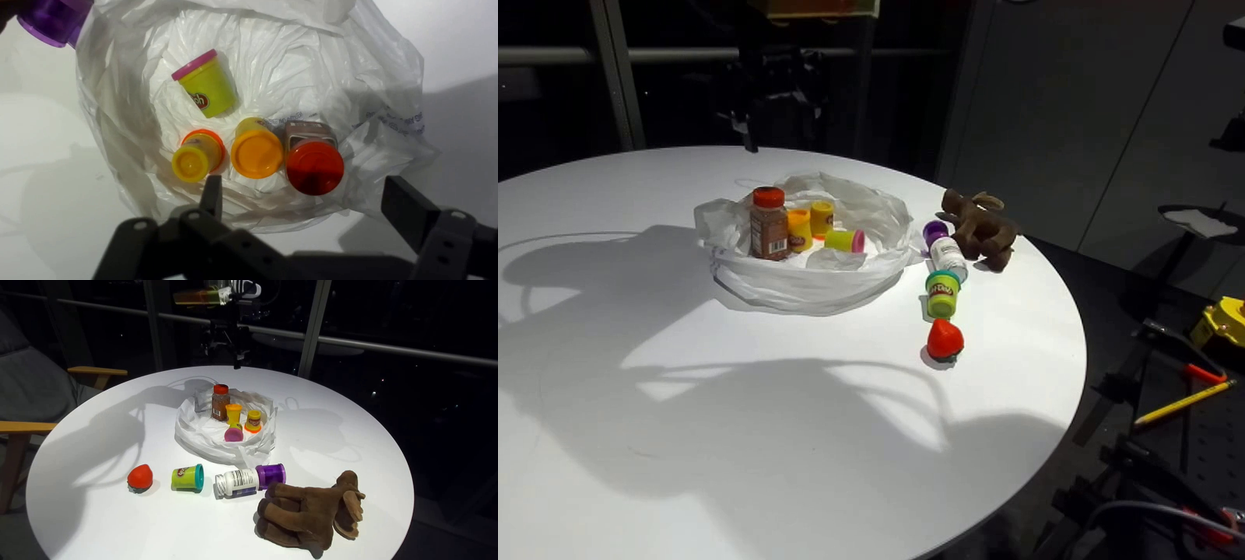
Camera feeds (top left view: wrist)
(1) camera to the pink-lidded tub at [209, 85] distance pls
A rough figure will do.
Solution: 287 millimeters.
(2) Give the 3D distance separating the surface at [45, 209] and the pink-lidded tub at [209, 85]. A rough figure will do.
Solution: 286 millimeters.
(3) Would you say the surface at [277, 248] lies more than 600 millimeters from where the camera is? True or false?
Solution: False.
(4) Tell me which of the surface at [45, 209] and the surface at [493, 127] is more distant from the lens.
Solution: The surface at [45, 209].
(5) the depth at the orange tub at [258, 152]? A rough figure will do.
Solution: 277 millimeters.
